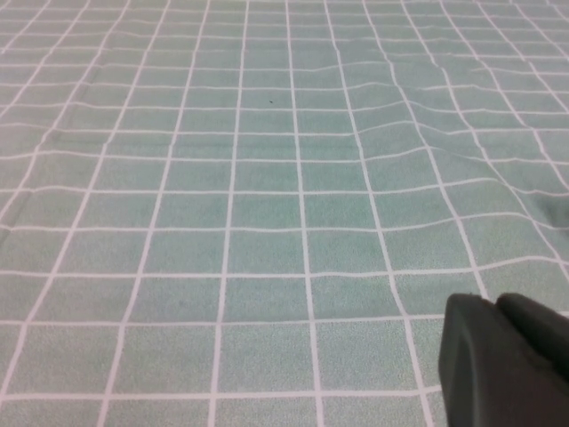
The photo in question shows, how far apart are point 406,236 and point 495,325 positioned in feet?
0.716

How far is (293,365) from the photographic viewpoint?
239mm

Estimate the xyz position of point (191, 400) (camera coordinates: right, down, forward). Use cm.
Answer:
(-3.7, 7.5, 22.5)

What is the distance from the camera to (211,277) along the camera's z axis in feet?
0.917

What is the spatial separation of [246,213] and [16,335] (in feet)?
0.446

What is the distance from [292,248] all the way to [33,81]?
28.6 centimetres

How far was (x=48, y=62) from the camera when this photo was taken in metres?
0.472

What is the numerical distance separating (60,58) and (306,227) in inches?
12.04

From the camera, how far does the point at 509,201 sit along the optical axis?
13.33 inches

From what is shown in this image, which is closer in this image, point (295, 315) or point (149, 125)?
point (295, 315)

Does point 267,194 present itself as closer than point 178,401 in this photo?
No

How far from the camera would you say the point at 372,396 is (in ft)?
0.749

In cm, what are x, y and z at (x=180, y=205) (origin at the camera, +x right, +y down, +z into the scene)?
(-6.1, -1.0, 32.5)

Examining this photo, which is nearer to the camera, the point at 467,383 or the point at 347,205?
the point at 467,383

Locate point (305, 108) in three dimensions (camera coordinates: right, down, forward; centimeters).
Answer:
(1.9, -8.9, 42.5)

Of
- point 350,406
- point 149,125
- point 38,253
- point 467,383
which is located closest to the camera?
point 467,383

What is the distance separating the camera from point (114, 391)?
0.227 m

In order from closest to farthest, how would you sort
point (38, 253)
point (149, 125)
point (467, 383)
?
point (467, 383)
point (38, 253)
point (149, 125)

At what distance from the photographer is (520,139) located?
40.4 centimetres

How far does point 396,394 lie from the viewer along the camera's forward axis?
22.9 centimetres

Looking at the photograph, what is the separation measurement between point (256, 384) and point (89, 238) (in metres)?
0.133

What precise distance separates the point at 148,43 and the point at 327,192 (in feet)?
0.906

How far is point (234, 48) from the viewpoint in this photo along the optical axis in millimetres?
509
